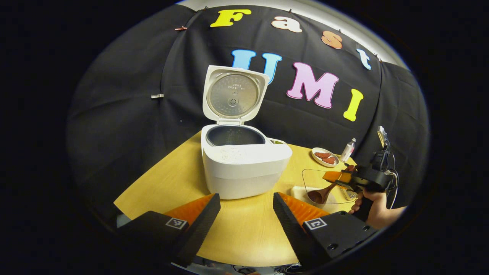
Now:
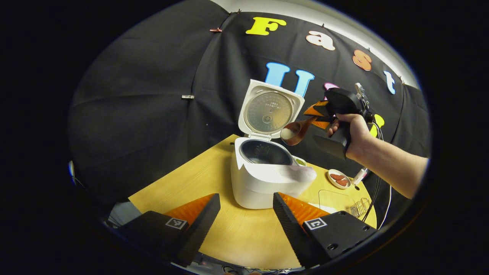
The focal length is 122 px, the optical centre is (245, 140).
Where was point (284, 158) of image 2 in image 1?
[255, 139]
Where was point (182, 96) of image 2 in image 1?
[151, 96]
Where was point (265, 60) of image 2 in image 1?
[230, 49]
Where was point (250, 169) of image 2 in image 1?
[212, 152]
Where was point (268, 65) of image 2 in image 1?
[233, 52]
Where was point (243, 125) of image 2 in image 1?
[209, 112]
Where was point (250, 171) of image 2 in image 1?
[211, 154]
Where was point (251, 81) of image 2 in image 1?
[209, 66]
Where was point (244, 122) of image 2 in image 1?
[209, 109]
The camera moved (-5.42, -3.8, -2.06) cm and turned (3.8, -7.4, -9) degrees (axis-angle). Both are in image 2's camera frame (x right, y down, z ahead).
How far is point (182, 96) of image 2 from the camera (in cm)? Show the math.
In image 1: (151, 96)
Lens distortion: too large to triangulate
Depth by eye ≈ 71.5 cm
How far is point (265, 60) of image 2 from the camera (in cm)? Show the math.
In image 1: (230, 49)
Lens distortion: too large to triangulate
Depth by eye ≈ 66.0 cm
